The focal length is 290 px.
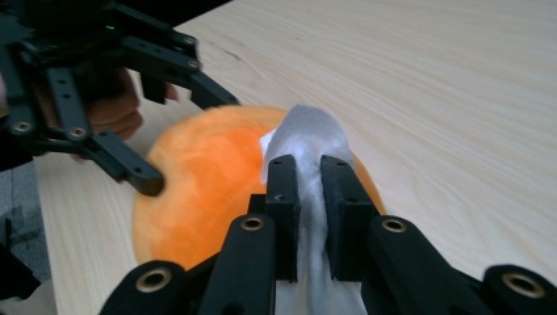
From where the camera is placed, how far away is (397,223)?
6.7cm

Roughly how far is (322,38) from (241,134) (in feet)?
0.993

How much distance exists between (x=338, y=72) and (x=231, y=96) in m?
0.177

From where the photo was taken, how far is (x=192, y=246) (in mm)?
101

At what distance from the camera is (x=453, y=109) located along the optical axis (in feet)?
0.824

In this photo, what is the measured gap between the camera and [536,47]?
288mm

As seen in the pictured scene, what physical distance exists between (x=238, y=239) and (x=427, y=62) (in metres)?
0.316

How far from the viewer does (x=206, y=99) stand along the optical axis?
18.4 centimetres

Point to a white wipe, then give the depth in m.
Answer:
(305, 134), 0.115 m

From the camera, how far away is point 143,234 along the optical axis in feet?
0.405

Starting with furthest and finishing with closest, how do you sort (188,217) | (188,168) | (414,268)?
(188,168) > (188,217) > (414,268)

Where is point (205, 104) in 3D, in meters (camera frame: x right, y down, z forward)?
(-0.048, -0.035, 0.187)

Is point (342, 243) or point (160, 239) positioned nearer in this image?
point (342, 243)

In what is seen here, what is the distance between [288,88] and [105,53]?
0.182 meters

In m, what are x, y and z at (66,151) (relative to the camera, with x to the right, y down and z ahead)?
(-0.107, -0.003, 0.144)

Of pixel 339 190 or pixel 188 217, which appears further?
pixel 188 217

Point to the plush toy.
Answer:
(197, 190)

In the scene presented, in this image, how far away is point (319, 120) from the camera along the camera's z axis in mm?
122

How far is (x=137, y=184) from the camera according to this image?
13.8cm
